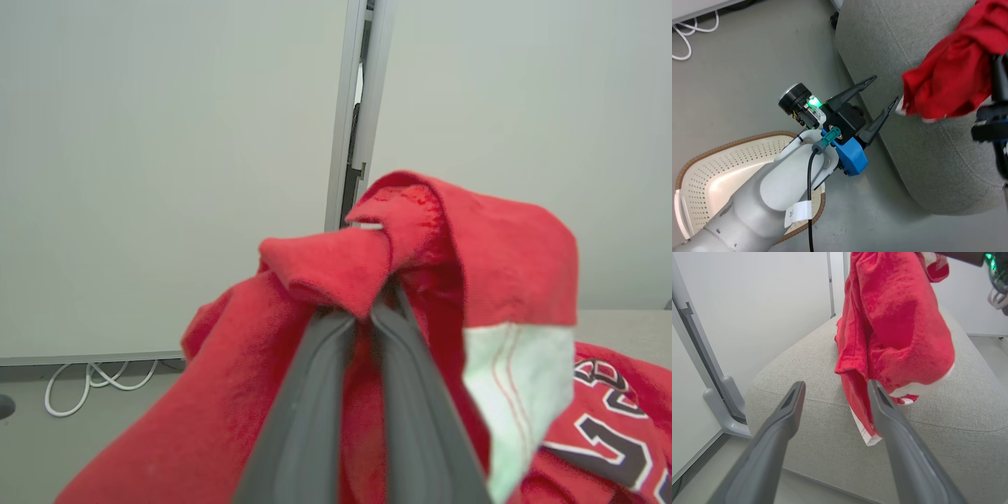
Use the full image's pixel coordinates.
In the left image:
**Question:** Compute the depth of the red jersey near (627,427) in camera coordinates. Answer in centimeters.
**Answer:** Approximately 18 cm.

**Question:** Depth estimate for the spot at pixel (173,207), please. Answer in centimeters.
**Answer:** Approximately 62 cm.

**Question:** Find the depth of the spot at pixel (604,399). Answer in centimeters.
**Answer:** Approximately 20 cm.

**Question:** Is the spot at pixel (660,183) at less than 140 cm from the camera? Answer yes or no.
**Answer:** Yes.

